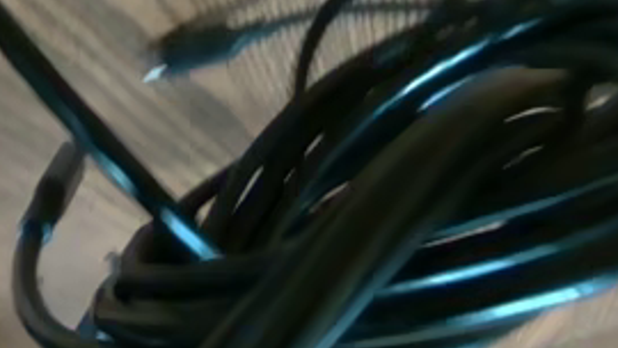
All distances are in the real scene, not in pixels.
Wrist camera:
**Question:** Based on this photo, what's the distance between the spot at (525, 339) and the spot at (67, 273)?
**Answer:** It's about 571 millimeters.

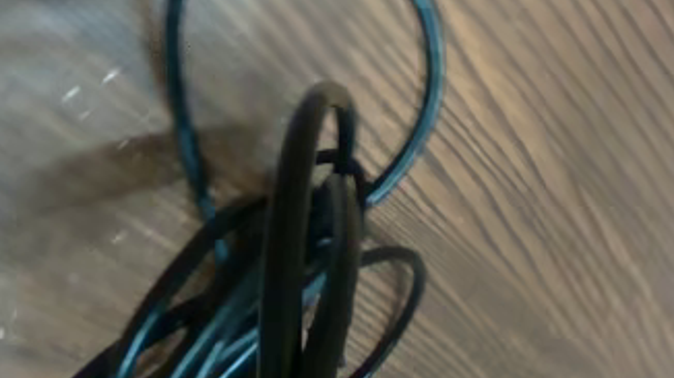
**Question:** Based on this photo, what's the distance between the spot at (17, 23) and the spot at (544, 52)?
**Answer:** It's about 179 millimeters.

